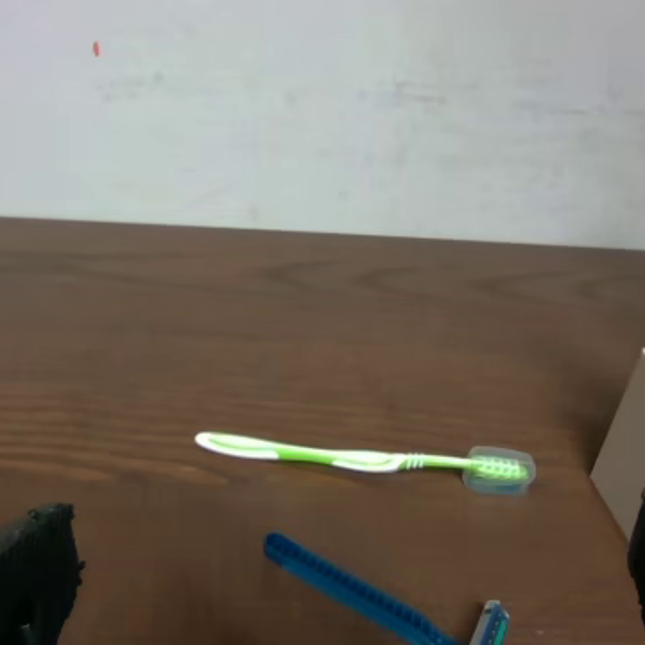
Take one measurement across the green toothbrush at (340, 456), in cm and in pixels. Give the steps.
Actual size ≈ 19.2 cm
Endpoints: (197, 443), (534, 474)
Size in pixels = sqrt((534 - 197)^2 + (474 - 443)^2) = 338 px
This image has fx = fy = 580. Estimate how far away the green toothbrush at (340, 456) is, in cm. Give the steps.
Depth = focal length * actual size / size in pixels = 580 * 19.2 / 338 = 32.9 cm
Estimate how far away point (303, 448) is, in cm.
33.8
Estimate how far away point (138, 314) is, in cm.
46.0
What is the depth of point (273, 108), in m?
0.548
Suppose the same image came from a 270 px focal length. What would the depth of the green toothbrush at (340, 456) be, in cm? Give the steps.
Depth = focal length * actual size / size in pixels = 270 * 19.2 / 338 = 15.3 cm
